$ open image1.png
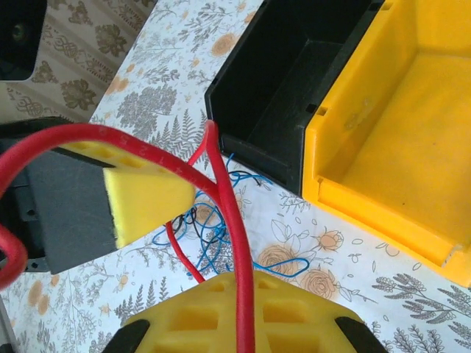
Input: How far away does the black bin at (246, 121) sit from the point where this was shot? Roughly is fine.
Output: 316 millimetres.
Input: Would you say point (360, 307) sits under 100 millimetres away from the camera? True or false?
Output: False.
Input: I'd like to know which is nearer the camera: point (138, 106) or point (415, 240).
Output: Point (415, 240).
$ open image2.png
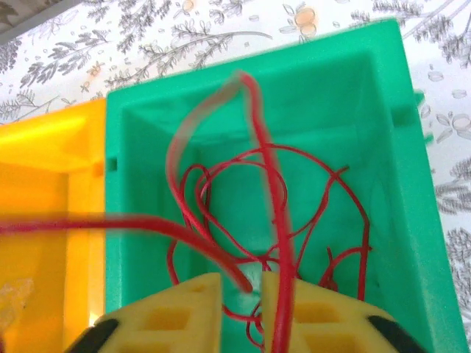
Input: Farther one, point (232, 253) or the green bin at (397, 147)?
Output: Point (232, 253).
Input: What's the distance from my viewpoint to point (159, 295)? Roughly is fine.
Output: 74 millimetres.
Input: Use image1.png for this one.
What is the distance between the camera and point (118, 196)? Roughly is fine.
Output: 113 millimetres.
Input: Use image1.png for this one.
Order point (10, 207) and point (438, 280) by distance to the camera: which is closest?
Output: Point (10, 207).
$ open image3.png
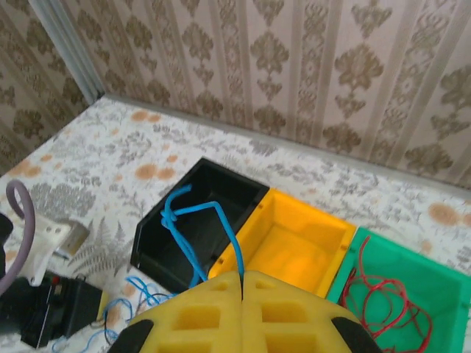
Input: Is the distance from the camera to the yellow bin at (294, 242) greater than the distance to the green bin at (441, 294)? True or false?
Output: True.
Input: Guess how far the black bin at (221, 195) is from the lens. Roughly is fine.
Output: 479 millimetres.
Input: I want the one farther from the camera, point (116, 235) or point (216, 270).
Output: Point (116, 235).
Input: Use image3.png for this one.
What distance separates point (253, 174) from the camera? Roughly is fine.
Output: 512 millimetres.
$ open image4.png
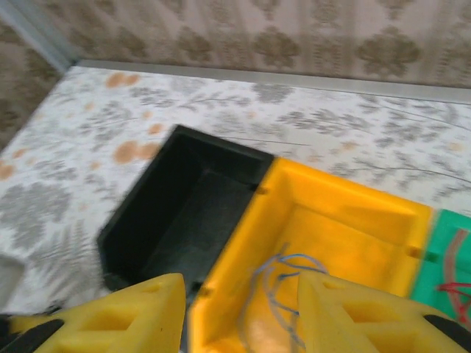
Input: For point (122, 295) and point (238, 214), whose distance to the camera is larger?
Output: Point (238, 214).
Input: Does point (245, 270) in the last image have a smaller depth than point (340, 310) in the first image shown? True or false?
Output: False.
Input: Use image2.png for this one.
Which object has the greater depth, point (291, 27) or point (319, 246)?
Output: Point (291, 27).
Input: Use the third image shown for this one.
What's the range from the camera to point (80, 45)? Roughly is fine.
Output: 675 millimetres.
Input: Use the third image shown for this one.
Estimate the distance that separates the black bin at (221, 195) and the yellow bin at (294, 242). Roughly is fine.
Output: 142 millimetres.
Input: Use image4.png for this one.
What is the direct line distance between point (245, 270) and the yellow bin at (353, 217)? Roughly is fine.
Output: 103 millimetres.
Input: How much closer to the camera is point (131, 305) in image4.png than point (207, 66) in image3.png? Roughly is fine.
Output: 478 millimetres.
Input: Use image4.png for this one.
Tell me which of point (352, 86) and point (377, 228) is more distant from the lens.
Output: Point (352, 86).
